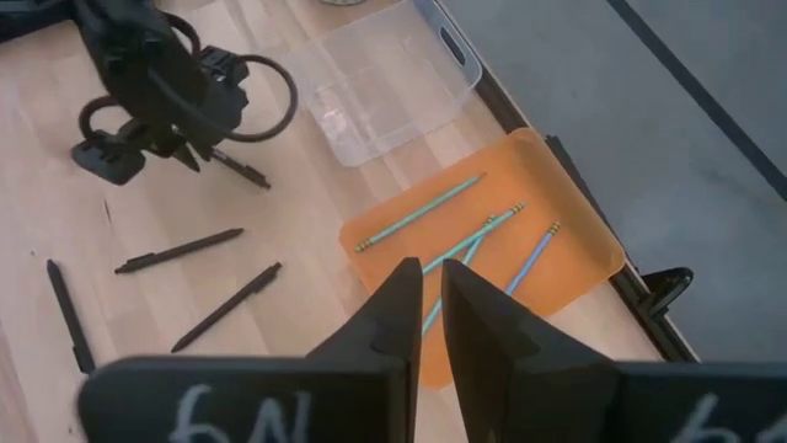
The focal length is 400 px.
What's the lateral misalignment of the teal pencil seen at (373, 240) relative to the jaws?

Looks like 3.3 cm left.

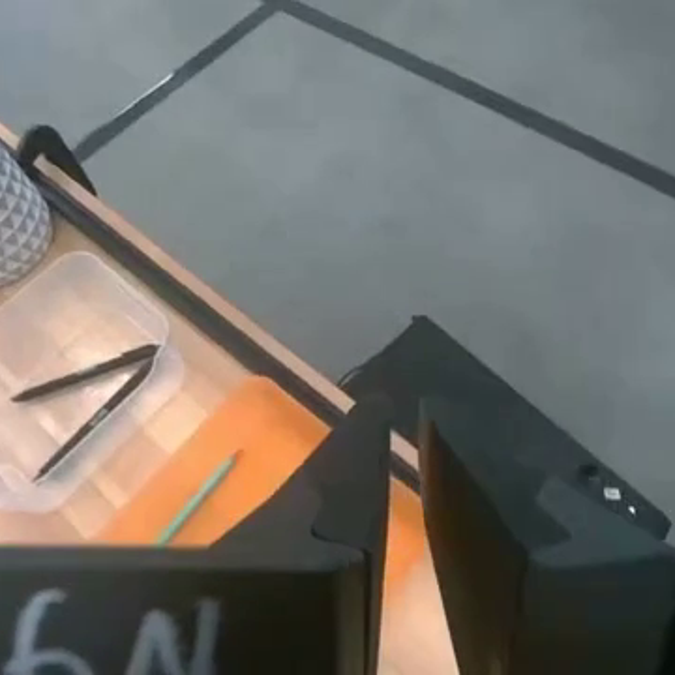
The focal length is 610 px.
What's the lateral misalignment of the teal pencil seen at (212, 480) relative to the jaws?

Looks like 12.1 cm left.

